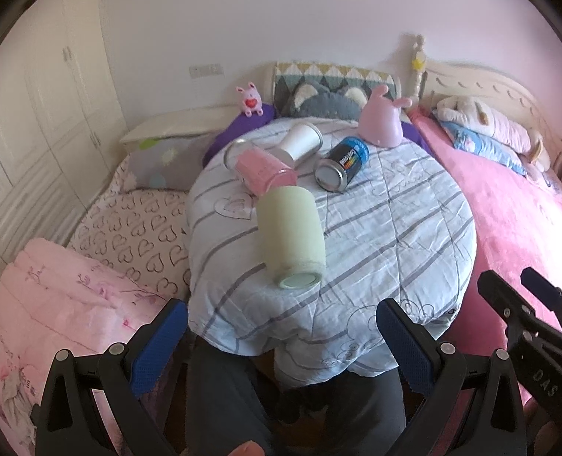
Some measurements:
* **camera range to the point at (129, 248):** 85 cm
* **depth at the point at (419, 315):** 23 cm
* **the point at (295, 134) distance from viewpoint:** 40 cm
* **the point at (239, 122) depth from viewpoint:** 93 cm
* **depth at the point at (251, 273):** 28 cm
